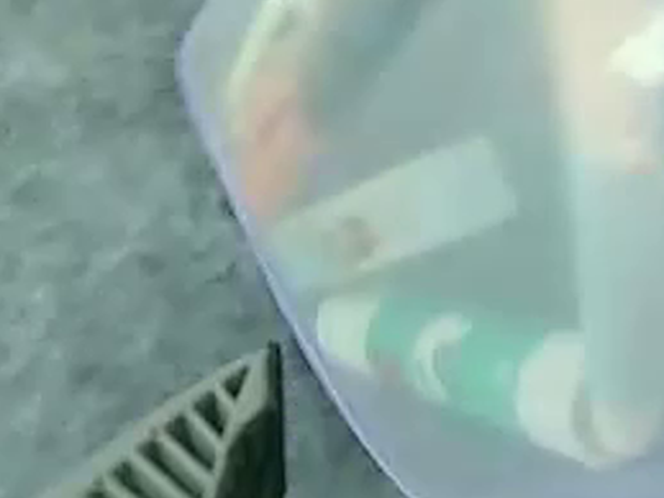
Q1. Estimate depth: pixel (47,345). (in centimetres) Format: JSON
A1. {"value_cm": 24.7}

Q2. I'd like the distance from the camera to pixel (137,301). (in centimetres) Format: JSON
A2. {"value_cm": 25.0}

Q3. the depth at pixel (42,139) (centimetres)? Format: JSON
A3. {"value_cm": 24.9}

